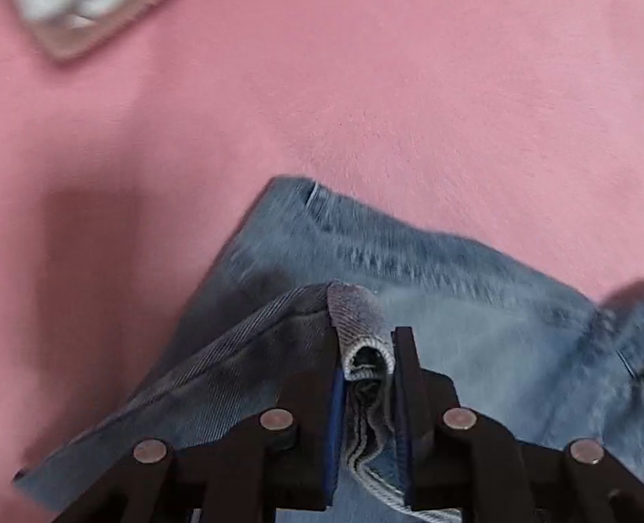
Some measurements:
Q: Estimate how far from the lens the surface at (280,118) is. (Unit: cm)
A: Around 21.2 cm.
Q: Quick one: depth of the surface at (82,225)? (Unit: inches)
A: 7.7 in.
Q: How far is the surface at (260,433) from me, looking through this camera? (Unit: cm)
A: Looks like 7.8 cm.
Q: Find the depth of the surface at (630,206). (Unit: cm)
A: Around 27.9 cm.
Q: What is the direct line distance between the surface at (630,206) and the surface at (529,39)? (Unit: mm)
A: About 165 mm, straight-line.
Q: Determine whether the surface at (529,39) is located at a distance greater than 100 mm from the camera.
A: Yes
